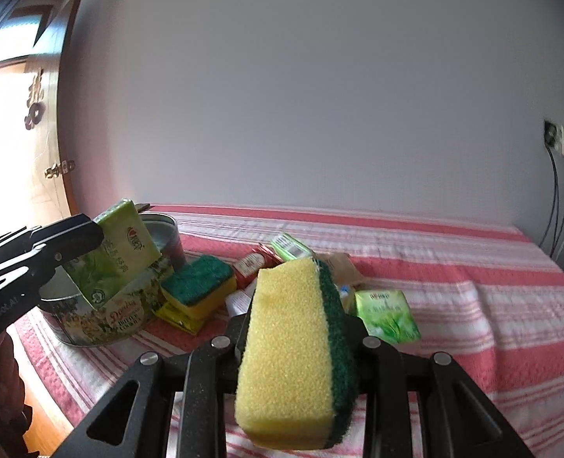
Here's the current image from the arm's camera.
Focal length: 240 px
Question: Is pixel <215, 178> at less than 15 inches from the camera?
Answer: No

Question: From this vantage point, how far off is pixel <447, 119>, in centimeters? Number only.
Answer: 36

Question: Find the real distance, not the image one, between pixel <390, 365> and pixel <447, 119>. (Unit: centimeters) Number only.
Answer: 50

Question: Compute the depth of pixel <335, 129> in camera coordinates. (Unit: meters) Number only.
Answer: 0.46

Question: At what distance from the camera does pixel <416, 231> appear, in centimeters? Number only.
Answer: 39

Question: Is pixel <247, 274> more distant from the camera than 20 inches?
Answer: No

